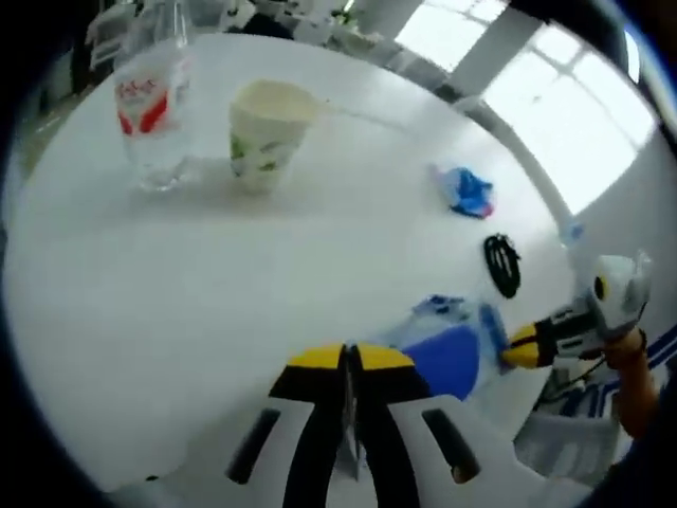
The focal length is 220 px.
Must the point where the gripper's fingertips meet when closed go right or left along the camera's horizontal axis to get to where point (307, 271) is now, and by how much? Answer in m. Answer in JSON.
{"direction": "left", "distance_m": 0.028}

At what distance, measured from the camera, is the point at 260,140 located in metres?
0.129

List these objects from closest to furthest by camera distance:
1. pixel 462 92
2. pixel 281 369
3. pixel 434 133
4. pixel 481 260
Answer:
1. pixel 281 369
2. pixel 481 260
3. pixel 434 133
4. pixel 462 92

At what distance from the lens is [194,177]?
15.9cm

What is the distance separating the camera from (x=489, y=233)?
0.343 metres

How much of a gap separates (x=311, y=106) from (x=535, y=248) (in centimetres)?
67.1

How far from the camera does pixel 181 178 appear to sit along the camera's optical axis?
0.152 meters

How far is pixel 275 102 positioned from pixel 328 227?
0.116m

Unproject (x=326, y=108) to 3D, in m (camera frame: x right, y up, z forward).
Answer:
(-0.035, 0.224, 0.310)

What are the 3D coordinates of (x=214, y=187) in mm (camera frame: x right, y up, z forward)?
(-115, 52, 164)

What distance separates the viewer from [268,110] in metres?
0.138

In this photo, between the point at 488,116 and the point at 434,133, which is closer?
the point at 434,133

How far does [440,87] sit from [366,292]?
8.457ft

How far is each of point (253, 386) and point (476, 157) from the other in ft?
2.456

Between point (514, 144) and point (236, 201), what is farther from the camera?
point (514, 144)

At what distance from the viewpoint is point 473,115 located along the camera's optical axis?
1975 mm

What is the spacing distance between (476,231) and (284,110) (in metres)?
0.322

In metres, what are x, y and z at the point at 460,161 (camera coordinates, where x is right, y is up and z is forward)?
(0.270, 0.208, 0.463)

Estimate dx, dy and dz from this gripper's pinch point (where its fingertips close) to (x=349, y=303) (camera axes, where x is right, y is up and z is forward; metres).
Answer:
(0.004, 0.009, 0.044)

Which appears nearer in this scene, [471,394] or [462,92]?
[471,394]

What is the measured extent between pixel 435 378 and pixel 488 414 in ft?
0.402

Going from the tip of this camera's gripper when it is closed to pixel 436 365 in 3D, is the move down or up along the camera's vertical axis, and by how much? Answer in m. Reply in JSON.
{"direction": "down", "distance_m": 0.045}

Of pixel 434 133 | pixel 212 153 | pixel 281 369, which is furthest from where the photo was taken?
pixel 434 133

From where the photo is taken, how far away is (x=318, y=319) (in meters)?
0.152

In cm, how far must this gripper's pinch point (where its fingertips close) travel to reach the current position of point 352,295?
5.1

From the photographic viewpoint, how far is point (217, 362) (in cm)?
10.8

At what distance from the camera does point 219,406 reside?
0.307 feet
